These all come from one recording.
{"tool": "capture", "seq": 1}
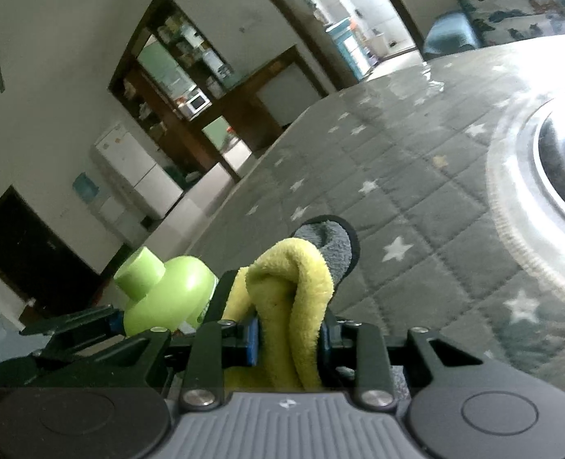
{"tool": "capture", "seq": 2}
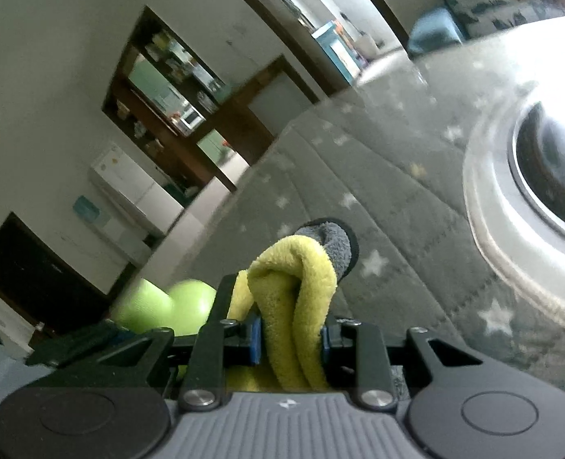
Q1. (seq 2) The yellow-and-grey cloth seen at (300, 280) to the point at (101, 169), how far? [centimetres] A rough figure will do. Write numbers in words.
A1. Four hundred six centimetres.

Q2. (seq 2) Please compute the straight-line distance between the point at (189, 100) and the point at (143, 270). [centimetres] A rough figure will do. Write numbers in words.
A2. Two hundred fourteen centimetres.

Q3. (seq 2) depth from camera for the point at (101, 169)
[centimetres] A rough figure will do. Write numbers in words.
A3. Three hundred thirty-five centimetres.

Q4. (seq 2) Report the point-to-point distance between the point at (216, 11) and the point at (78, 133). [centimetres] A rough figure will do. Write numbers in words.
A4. Two hundred seventy-eight centimetres.

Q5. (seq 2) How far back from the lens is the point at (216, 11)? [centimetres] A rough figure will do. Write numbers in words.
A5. One hundred ninety-six centimetres.

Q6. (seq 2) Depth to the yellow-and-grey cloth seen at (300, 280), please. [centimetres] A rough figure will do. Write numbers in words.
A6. Eleven centimetres.

